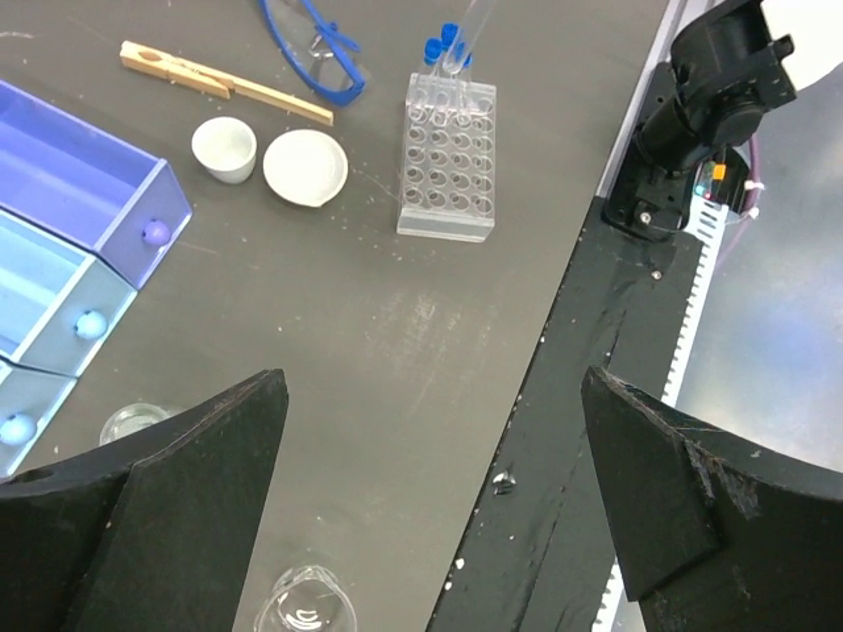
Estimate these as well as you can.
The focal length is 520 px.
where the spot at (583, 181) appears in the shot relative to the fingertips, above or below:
above
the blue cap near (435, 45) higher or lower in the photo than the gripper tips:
higher
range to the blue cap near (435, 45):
38 cm
